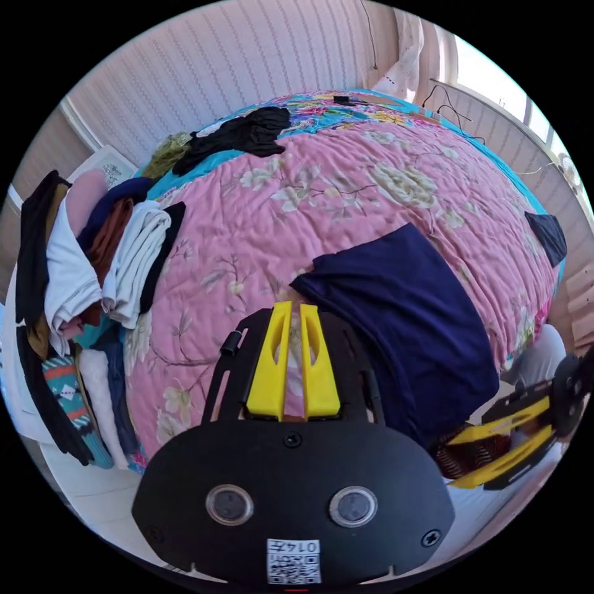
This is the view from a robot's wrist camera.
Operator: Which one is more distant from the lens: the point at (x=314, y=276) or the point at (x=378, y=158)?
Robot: The point at (x=378, y=158).
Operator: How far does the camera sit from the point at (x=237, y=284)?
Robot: Approx. 295 mm.
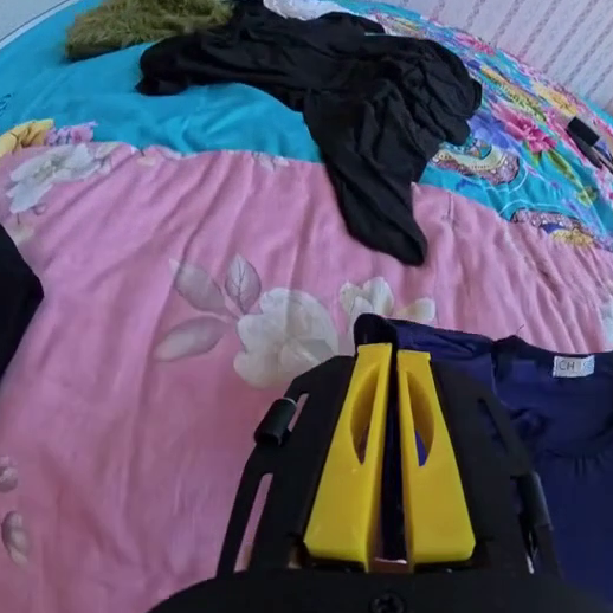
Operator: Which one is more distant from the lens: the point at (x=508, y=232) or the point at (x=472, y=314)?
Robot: The point at (x=508, y=232).
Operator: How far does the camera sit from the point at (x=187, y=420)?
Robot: Approx. 227 mm.
